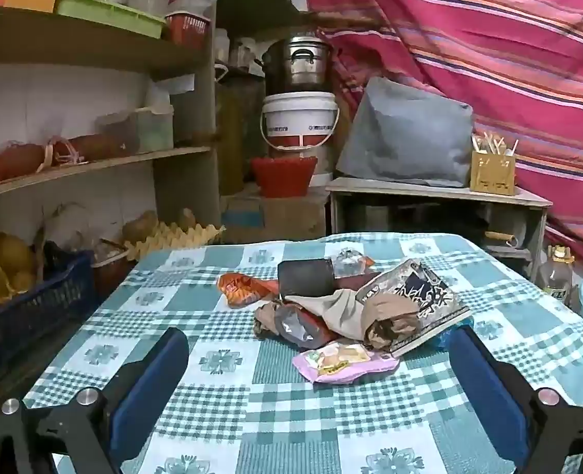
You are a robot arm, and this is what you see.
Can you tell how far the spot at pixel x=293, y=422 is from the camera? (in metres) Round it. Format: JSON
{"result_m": 0.24}
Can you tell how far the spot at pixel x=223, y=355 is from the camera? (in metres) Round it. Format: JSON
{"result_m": 0.34}
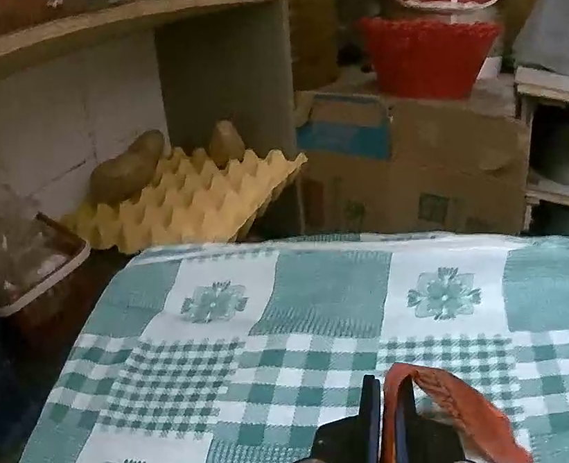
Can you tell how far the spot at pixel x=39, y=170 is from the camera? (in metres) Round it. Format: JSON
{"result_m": 0.54}
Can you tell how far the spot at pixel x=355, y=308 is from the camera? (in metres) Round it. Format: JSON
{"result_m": 0.27}
